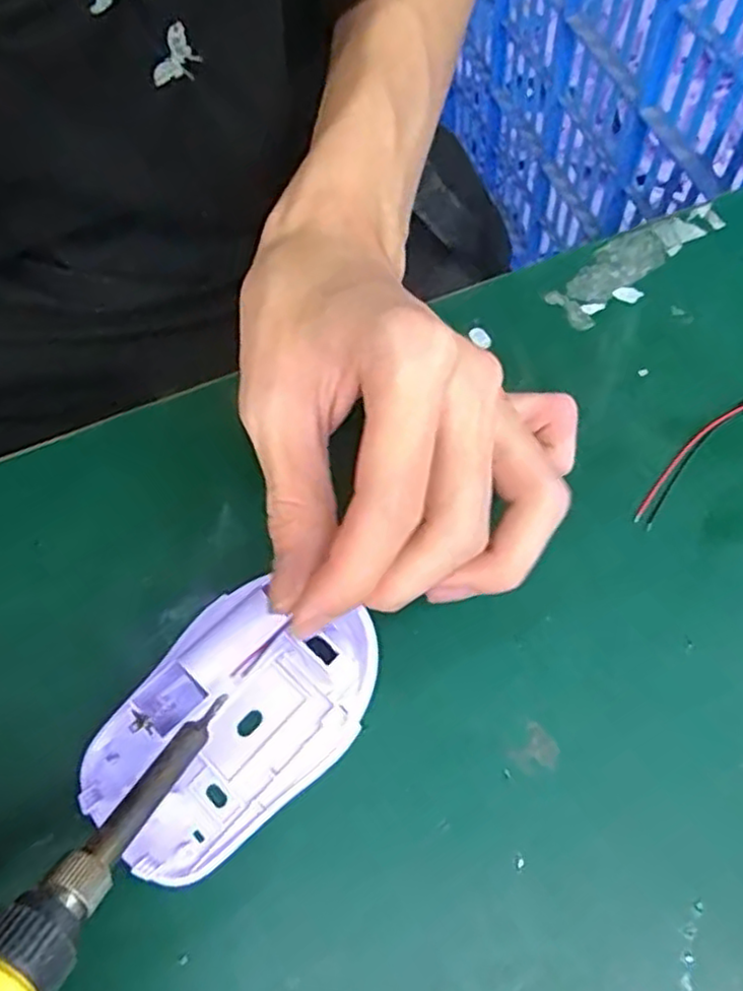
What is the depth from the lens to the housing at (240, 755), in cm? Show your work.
Edge pixels: (369, 613), (123, 862)
Actual size across the view ≈ 10.6 cm
Apparent size = √((369 - 123)² + (862 - 613)²) = 350 px
Focal length ≈ 700 px
Distance from the camera = focal length × actual size / apparent size = 700 × 10.6 / 350 = 21.2 cm
